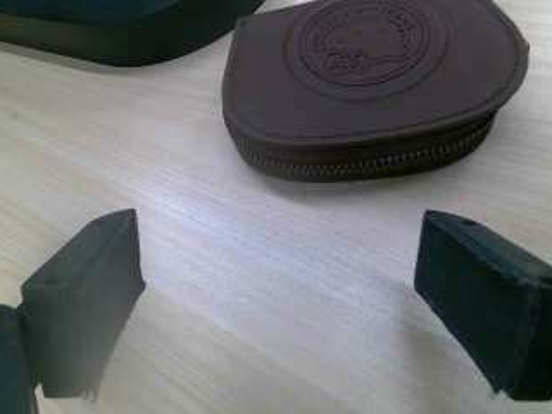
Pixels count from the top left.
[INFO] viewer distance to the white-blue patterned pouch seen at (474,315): not in frame
[INFO] dist the spot at pixel (9,359) to the brown zip pouch seen at (371,81): 13 centimetres
